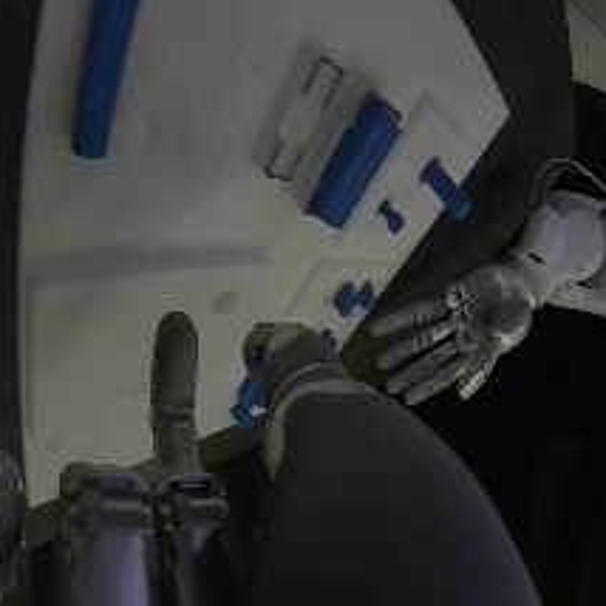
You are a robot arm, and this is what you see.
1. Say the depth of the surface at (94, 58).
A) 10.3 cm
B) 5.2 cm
A)
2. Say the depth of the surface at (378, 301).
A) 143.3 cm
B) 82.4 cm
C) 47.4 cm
C)
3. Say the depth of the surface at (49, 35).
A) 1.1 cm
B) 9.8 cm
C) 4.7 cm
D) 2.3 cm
B)
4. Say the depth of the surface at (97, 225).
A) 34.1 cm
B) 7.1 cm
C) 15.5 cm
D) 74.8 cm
C)
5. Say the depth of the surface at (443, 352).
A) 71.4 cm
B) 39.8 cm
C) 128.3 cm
B)
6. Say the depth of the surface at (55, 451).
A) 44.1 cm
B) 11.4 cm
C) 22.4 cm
C)
